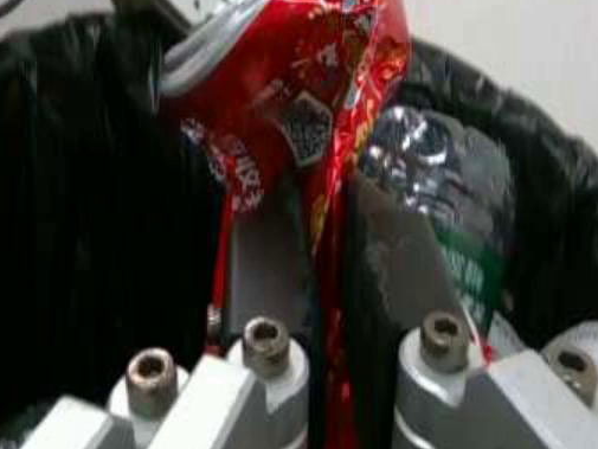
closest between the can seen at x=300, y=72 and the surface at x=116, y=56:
the can seen at x=300, y=72
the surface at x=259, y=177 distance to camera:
12.4 cm
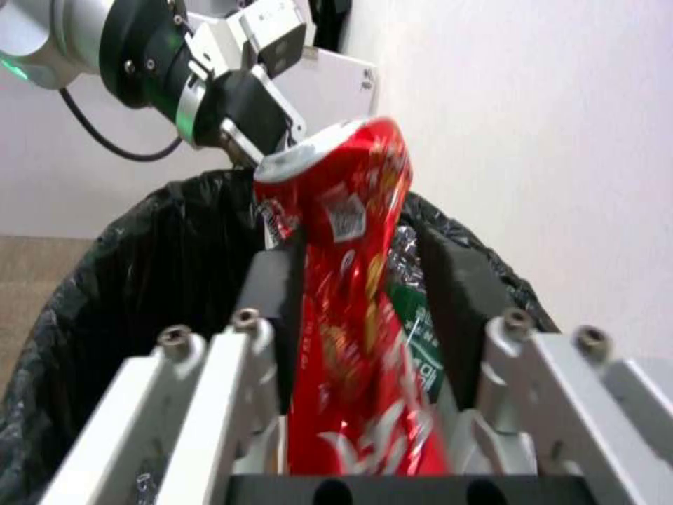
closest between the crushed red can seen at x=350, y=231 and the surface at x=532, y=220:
the crushed red can seen at x=350, y=231
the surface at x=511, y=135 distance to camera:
46.7 cm
